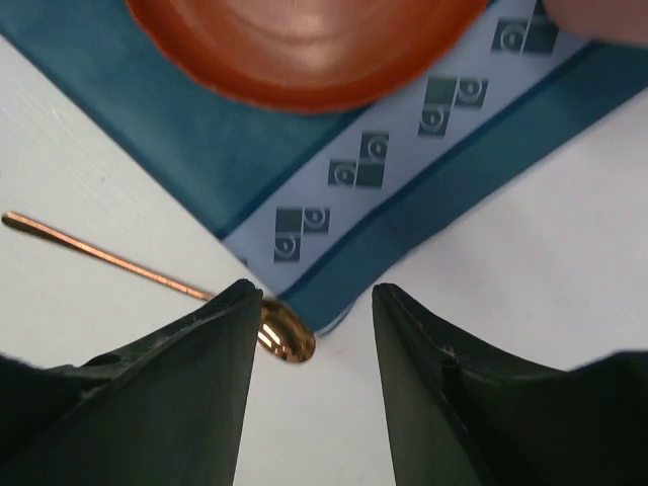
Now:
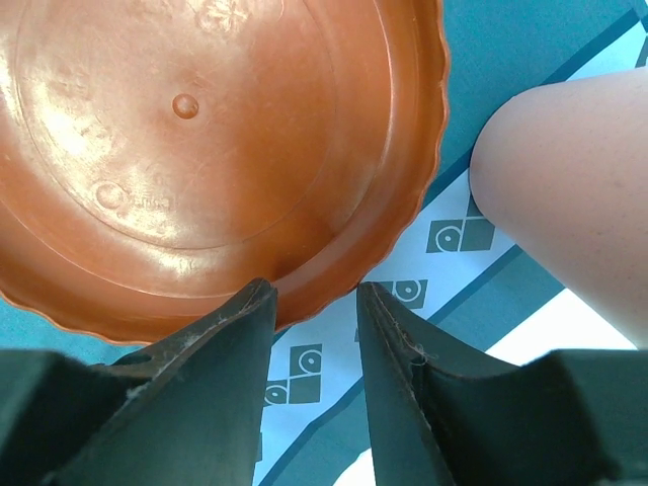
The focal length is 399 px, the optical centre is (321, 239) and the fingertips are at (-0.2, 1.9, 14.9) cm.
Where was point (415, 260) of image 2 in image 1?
[479, 57]
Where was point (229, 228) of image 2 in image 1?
out of view
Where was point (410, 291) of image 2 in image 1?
[471, 89]
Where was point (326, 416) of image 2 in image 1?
[385, 205]
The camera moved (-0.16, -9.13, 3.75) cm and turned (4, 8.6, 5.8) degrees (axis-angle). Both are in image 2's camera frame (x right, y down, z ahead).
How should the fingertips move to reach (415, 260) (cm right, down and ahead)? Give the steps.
In image 1: (479, 57)
Lens distortion: small
Corrected for the turn = (479, 57) rotated by (-4, -8.6, -5.8) degrees = (394, 86)
Parallax in y = 86 - 260 = -174 px
Pixels from centre = 86 - 239 = -153 px
Depth = (focal length * move down - pixels from centre * move ahead) / parallax = (399 * (-9.13) - (-153) * 3.75) / (-174) = (-3642.87 - (-573.75)) / (-174) = -3069.12 / (-174) = 17.6 cm
Right of the camera = (x - centre x) * depth / focal length = (415 - 321) * 17.6 / 399 = 4.1 cm
Down from the camera = (y - centre y) * depth / focal length = (260 - 239) * 17.6 / 399 = 0.9 cm
Offset = (right, down, depth) - fingertips = (4.1, 0.9, 17.6) - (-0.2, 1.9, 14.9) = (4.3, -1.0, 2.7) cm
Between the fingers? no
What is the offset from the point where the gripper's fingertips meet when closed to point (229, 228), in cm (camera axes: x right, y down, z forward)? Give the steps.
In image 1: out of view, so can't triangulate
Depth by eye ~ 15.0 cm
Right of the camera = (x - centre x) * depth / focal length = (229 - 321) * 15.0 / 399 = -3.5 cm
Down from the camera = (y - centre y) * depth / focal length = (228 - 239) * 15.0 / 399 = -0.4 cm
Offset = (right, down, depth) - fingertips = (-3.5, -0.4, 15.0) - (-0.2, 1.9, 14.9) = (-3.3, -2.3, 0.1) cm
Between the fingers? no
